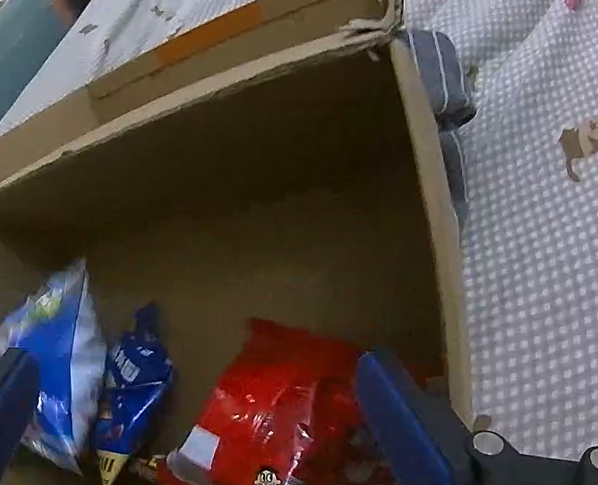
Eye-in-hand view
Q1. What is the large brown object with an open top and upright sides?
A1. It is a cardboard box.

Q2. Work out whether the spot at (533, 214) or the spot at (5, 60) is the more distant one.
A2. Checking the spot at (533, 214) against the spot at (5, 60), the farther from the camera turns out to be the spot at (5, 60).

Q3. closer to camera: the spot at (321, 397) or the darker blue packet @ (135, 380)?
A3. The nearer to the camera, of the spot at (321, 397) and the darker blue packet @ (135, 380), is the spot at (321, 397).

Q4. Which is nearer to the camera, would you say: the spot at (251, 480) or the spot at (459, 52)?
A4. Of the spot at (251, 480) and the spot at (459, 52), the shallower in depth is the spot at (251, 480).

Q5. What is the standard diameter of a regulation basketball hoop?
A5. A regulation basketball hoop has an inner diameter of 18 inches, or about 46 centimetres.

Q6. Which is nearer in depth, the red snack bag @ (289, 424) or the spot at (369, 216)?
A6. For the red snack bag @ (289, 424) versus the spot at (369, 216), closer to the camera is the red snack bag @ (289, 424).

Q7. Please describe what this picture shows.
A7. The picture shows an open cardboard box containing a shiny red package and two blue packets, with dark gripper fingers visible at the lower edge and a patterned cloth beneath the box.

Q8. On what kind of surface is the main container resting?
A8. It is resting on a light checked cloth with small printed figures.

